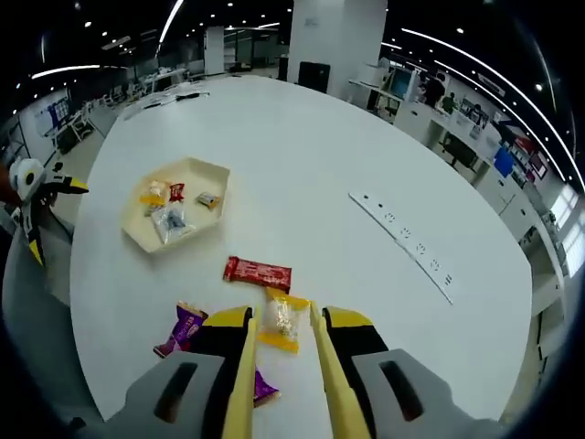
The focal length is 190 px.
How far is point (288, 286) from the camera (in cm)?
22.0
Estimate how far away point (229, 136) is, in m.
0.476
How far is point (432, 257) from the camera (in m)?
0.279
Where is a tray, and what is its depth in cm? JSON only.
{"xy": [216, 182], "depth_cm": 33.4}
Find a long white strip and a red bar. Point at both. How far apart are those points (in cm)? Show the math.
Long white strip: at (406, 240), depth ≈ 29.9 cm
Red bar: at (258, 271), depth ≈ 23.1 cm
Gap across the image ≈ 24.9 cm
Depth gap = 29.9 - 23.1 = 6.8 cm
Total distance = sqrt(gap across the image^2 + depth gap^2) = sqrt(24.9^2 + 6.8^2) = 25.8 cm
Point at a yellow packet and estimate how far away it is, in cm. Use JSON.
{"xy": [280, 323], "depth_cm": 19.5}
